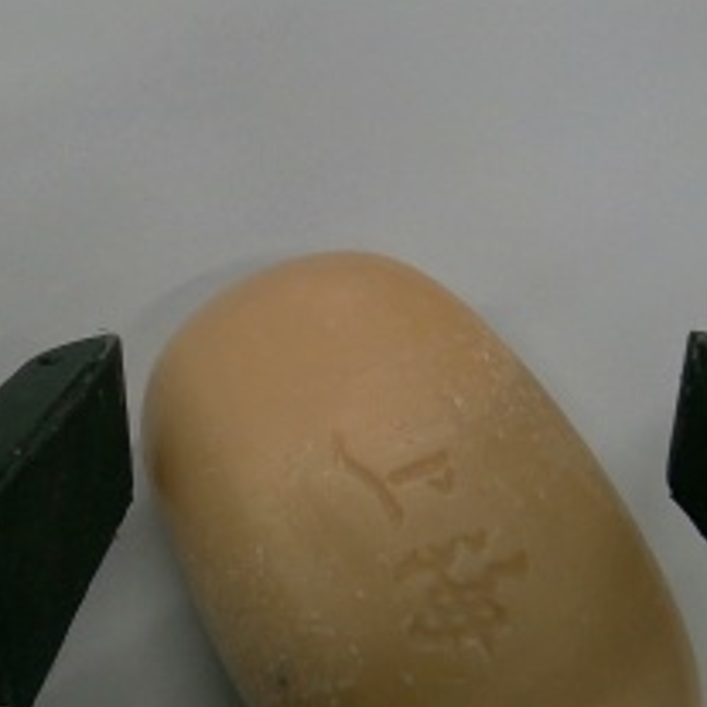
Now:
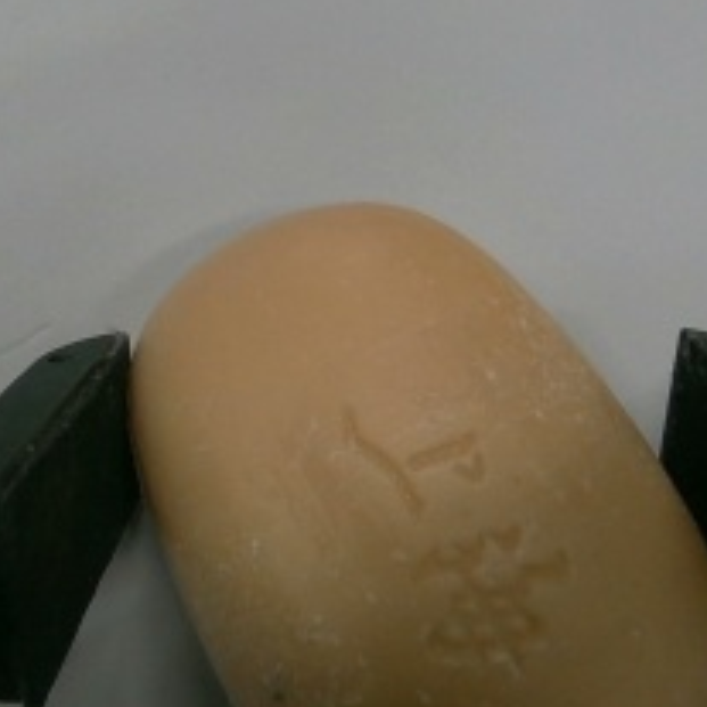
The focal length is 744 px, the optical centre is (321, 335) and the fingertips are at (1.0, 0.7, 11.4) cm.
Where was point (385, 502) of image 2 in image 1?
[370, 513]
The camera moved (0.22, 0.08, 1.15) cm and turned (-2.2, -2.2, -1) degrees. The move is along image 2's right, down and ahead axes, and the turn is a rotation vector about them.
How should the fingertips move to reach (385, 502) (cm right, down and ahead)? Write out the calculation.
Match in image 1: (370, 513)
Lens distortion: small
Corrected for the turn = (370, 513) rotated by (2.2, 2.2, 1) degrees = (395, 485)
Parallax in y = 485 - 502 = -17 px
Pixels from centre = 485 - 335 = 150 px
Depth = (focal length · move down - pixels from centre · move ahead) / parallax = (744 · 0.08 - 150 · 1.15) / (-17) = (59.52 - 172.5) / (-17) = -112.98 / (-17) = 6.6 cm
Right of the camera = (x - centre x) · depth / focal length = (385 - 321) · 6.6 / 744 = 0.6 cm
Down from the camera = (y - centre y) · depth / focal length = (502 - 335) · 6.6 / 744 = 1.5 cm
From the fingertips = (right, down, depth) - fingertips = (0.6, 1.5, 6.6) - (1.0, 0.7, 11.4) = (-0.4, 0.8, -4.8) cm
Would closing now pinch that exact spot? maybe
